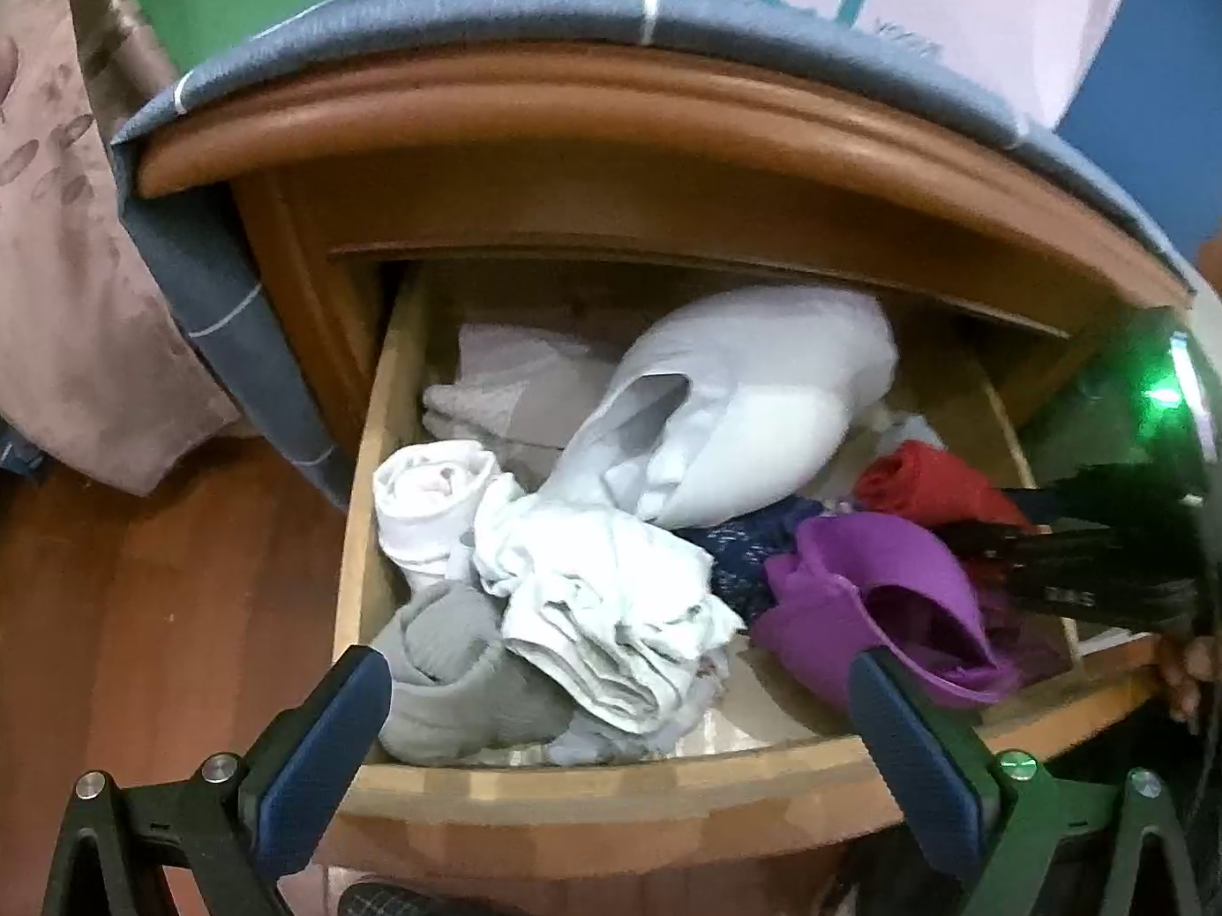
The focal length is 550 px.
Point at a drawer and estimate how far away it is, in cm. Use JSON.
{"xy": [800, 791], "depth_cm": 12.7}
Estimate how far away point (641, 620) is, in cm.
18.3
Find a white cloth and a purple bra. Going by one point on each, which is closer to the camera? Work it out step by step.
White cloth: at (737, 397), depth ≈ 21.9 cm
Purple bra: at (865, 580), depth ≈ 19.7 cm
Compare the depths: 19.7 < 21.9
Closer to the camera: purple bra
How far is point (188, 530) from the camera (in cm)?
50.8
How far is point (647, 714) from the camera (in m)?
0.185
